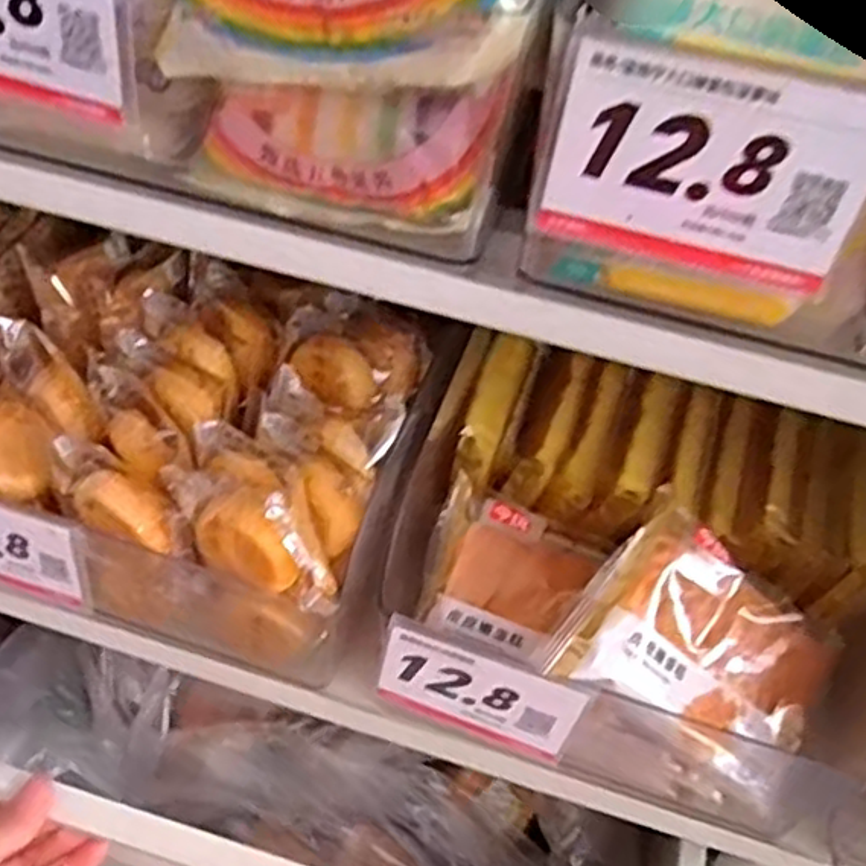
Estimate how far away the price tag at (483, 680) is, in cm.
43.4
